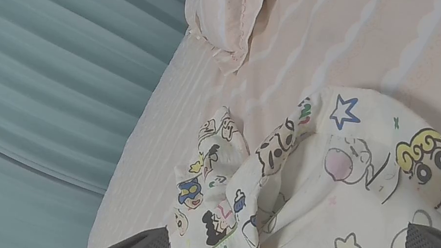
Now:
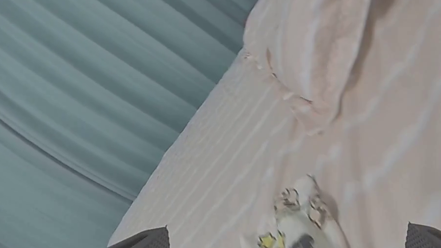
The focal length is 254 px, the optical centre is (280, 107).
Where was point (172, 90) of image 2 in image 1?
[128, 78]
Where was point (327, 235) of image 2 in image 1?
[232, 143]
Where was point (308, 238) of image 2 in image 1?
[215, 147]
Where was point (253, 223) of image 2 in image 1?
[187, 158]
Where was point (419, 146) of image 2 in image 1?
[299, 59]
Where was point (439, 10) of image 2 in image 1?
out of view
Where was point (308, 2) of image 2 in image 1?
out of view
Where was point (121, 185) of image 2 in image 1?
[93, 181]
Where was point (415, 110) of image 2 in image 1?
[299, 35]
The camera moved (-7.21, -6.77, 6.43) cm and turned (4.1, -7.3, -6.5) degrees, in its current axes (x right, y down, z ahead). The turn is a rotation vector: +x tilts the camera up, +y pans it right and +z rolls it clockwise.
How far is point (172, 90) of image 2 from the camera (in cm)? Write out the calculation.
Same point in image 1: (128, 78)
Lens distortion: too large to triangulate
Depth ≈ 145.0 cm
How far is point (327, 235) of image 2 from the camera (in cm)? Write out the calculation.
Same point in image 1: (232, 143)
Lens distortion: too large to triangulate
Depth ≈ 23.8 cm
